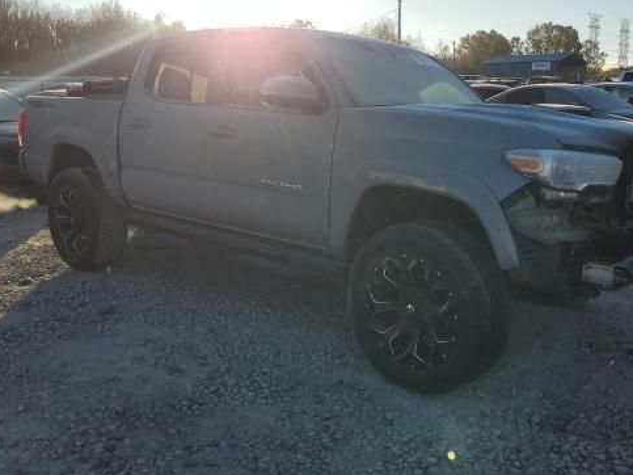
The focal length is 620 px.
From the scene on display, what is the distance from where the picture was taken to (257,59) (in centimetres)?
421

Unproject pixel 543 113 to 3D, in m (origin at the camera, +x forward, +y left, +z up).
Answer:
(3.56, -1.33, 0.73)

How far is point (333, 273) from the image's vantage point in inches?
149

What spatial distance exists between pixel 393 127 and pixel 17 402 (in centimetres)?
244

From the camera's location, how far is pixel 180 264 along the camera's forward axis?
5.86 m

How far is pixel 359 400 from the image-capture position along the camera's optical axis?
333 cm

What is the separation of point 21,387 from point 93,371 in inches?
14.5

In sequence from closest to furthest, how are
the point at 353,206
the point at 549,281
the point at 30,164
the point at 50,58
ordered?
1. the point at 549,281
2. the point at 353,206
3. the point at 30,164
4. the point at 50,58

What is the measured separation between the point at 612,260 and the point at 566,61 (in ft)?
184

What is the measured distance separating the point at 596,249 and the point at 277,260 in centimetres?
192

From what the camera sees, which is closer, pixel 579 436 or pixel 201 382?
pixel 579 436

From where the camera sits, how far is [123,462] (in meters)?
2.80

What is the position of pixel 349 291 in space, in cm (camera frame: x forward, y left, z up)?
(354, -19, -31)

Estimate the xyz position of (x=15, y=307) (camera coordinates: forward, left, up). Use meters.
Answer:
(4.73, 2.23, -0.51)

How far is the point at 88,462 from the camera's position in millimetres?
2800

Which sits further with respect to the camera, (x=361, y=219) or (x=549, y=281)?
(x=361, y=219)

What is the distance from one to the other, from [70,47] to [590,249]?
49.7 metres

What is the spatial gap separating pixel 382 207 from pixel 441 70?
5.81ft

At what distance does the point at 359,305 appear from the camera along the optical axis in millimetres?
3482

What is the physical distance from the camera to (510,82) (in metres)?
24.2

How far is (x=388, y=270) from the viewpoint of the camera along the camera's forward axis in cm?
331

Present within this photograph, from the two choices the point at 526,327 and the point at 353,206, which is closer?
the point at 353,206

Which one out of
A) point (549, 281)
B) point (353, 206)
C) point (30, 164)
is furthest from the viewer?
point (30, 164)
